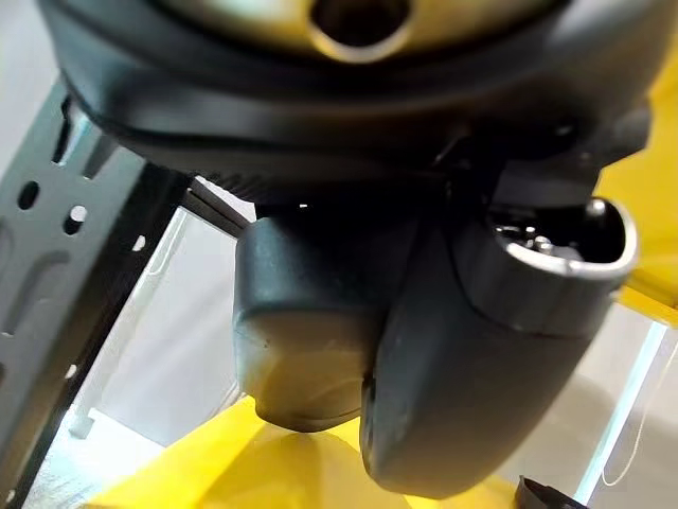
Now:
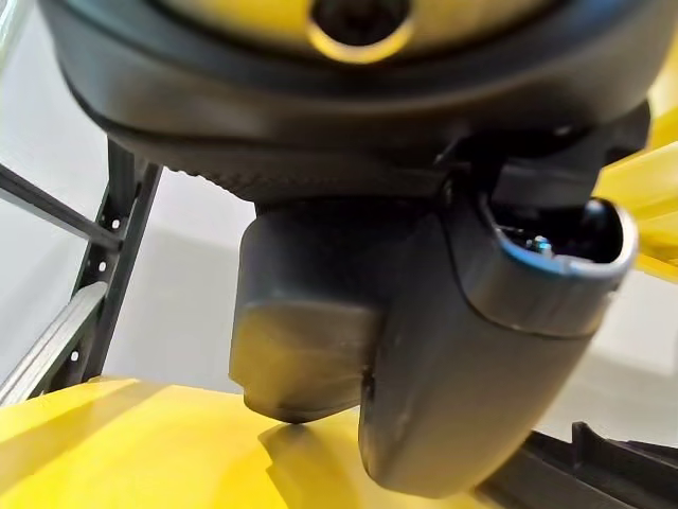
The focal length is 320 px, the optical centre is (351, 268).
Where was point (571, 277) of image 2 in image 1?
on the gripper
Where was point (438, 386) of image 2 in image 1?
on the gripper
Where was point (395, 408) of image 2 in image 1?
on the gripper
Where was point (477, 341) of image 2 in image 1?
on the gripper
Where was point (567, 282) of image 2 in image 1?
on the gripper
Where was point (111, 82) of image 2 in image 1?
on the gripper
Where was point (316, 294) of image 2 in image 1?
moved
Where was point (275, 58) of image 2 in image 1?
on the gripper
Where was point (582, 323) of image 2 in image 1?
on the gripper
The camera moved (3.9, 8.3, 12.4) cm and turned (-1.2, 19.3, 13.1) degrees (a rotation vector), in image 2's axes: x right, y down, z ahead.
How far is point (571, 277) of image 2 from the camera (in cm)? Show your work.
Same point in image 1: it moves with the camera, so can't triangulate
Depth by eye ≈ 5.0 cm
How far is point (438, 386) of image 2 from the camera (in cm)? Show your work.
Same point in image 1: it moves with the camera, so can't triangulate
Depth by eye ≈ 6.5 cm
